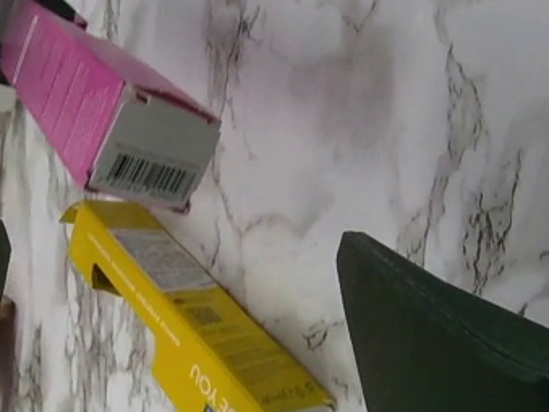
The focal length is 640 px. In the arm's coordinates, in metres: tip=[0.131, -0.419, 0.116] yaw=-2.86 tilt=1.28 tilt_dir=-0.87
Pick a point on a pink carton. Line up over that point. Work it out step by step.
Pink carton: pixel (131, 138)
Where the gripper would land: (417, 256)
Error right in the image ≈ -0.021 m
Error up in the image ≈ 0.030 m
Image right, in the arm's axes = (cos(yaw), sin(yaw)) = (cos(-2.86), sin(-2.86)) = (-0.961, -0.278)
Image up, in the arm's axes = (-sin(yaw), cos(yaw)) = (0.278, -0.961)
Move = error right * image right + error up * image up = -0.021 * (-0.961, -0.278) + 0.030 * (0.278, -0.961) = (0.029, -0.023) m
New position = tip + move = (0.131, -0.419) + (0.029, -0.023) = (0.160, -0.442) m
Distance to move = sqrt(0.029^2 + (-0.023)^2) = 0.037 m
Lined up already (within 0.02 m)? 0.037 >= 0.02, so no
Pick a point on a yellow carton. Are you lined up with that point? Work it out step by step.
Yellow carton: pixel (250, 403)
Where the gripper would land: (417, 256)
Error right in the image ≈ -0.047 m
Error up in the image ≈ -0.049 m
Image right, in the arm's axes = (cos(yaw), sin(yaw)) = (cos(-2.86), sin(-2.86)) = (-0.961, -0.278)
Image up, in the arm's axes = (-sin(yaw), cos(yaw)) = (0.278, -0.961)
Move = error right * image right + error up * image up = -0.047 * (-0.961, -0.278) + (-0.049) * (0.278, -0.961) = (0.032, 0.060) m
New position = tip + move = (0.131, -0.419) + (0.032, 0.060) = (0.163, -0.359) m
Distance to move = sqrt(0.032^2 + 0.060^2) = 0.068 m
Lined up (within 0.02 m)? 0.068 >= 0.02, so no
